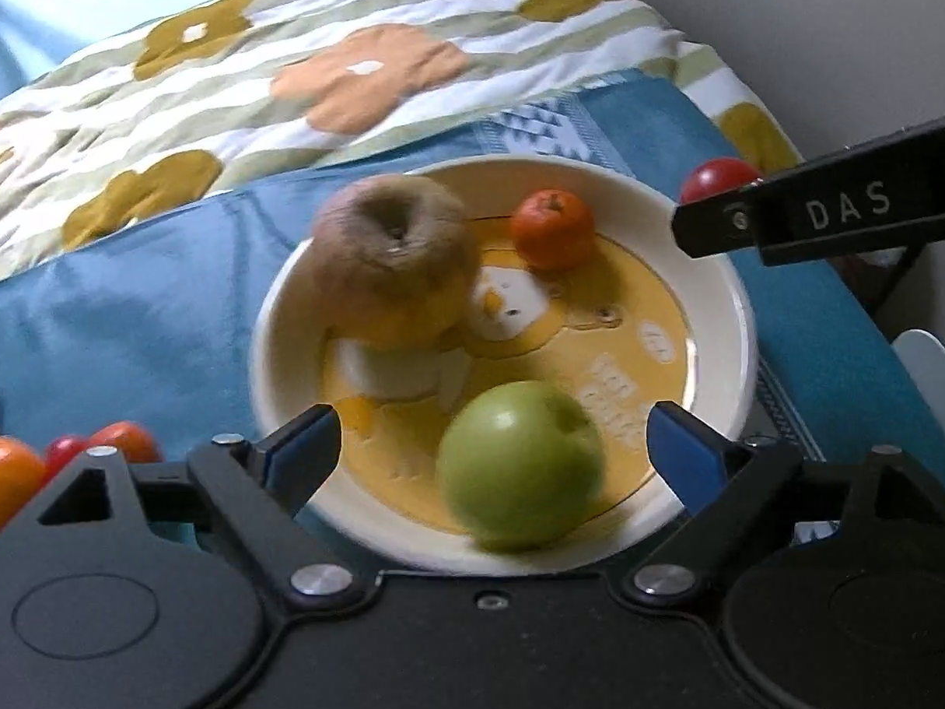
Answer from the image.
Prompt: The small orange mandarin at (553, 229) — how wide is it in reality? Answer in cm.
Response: About 4.0 centimetres across.

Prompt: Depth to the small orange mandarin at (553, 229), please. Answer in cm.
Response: Roughly 26.2 centimetres.

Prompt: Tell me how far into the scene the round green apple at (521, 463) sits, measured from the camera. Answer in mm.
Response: Roughly 147 millimetres from the viewpoint.

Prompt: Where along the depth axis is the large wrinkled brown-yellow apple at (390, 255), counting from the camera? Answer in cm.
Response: 21.1 centimetres from the camera.

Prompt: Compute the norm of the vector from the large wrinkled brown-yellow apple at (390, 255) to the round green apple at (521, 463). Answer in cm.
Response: Around 9.7 centimetres.

